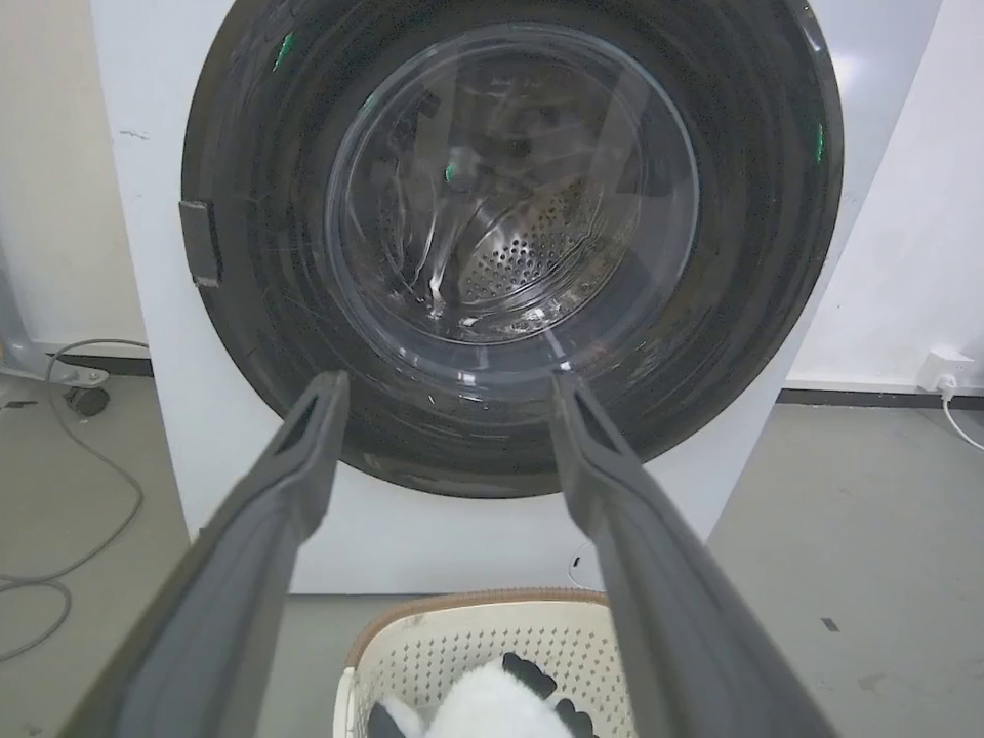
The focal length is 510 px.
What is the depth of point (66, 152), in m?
0.830
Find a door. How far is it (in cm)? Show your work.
Location: (748, 257)
Opposite edges: (187, 249), (827, 249)
Span in pixels = 827 - 187 = 640 px
True span ≈ 48.9 cm
Distance = focal length · true span / span in pixels = 510 · 48.9 / 640 = 39.0 cm
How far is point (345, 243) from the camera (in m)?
0.430
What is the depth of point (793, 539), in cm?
80.4
